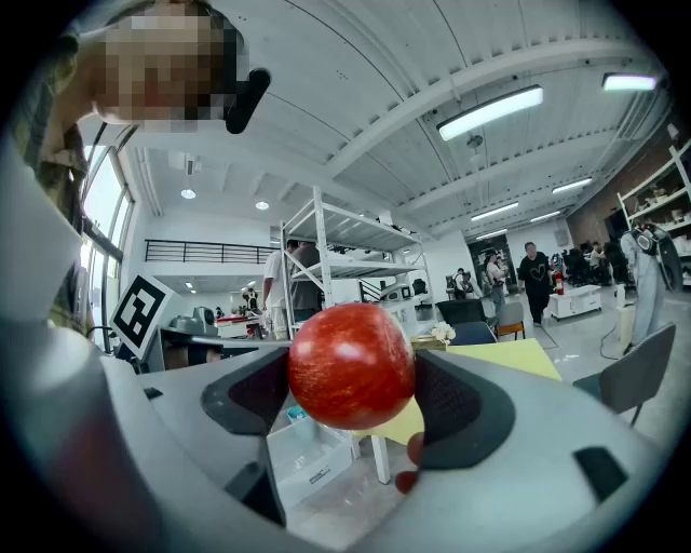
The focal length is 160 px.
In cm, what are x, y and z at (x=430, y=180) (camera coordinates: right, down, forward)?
(141.1, -161.1, 250.4)

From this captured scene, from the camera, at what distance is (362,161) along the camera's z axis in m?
1.972

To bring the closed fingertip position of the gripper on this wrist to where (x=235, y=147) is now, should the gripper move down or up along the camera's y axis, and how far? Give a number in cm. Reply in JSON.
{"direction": "up", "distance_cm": 125.7}

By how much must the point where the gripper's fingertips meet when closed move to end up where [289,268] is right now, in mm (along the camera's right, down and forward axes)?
(-543, -82, 1311)

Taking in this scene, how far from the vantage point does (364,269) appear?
65.44 inches

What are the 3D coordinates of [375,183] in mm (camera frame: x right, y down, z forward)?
(405, -1469, 2489)

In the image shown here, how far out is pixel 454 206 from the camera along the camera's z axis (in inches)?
138.50

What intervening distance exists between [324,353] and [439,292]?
21.478ft

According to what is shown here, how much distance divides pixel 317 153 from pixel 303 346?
229.1 centimetres

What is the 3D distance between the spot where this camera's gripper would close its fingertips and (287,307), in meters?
1.354

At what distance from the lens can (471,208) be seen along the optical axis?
369.2cm

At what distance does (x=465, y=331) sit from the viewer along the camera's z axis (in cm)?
106.2

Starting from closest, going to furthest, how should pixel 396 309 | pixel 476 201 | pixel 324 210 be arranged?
pixel 324 210, pixel 396 309, pixel 476 201

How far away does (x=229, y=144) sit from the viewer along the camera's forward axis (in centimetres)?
110.9

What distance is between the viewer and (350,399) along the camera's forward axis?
0.205 feet

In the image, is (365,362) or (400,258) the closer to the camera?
(365,362)

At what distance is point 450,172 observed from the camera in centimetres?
226.6

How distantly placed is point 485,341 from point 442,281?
5292 mm

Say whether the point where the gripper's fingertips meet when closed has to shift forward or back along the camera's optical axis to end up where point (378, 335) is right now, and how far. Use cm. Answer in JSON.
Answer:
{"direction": "back", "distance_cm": 3.2}

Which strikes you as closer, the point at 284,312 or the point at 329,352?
the point at 329,352

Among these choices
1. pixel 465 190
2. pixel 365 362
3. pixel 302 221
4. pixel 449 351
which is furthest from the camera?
pixel 465 190

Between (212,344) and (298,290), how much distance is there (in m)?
1.502

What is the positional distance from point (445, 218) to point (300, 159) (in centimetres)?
422.9

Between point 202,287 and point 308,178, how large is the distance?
6404mm

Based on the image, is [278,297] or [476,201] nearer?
[278,297]

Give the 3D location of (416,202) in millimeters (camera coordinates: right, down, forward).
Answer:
(1344, -1419, 3064)

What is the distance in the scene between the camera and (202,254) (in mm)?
4725
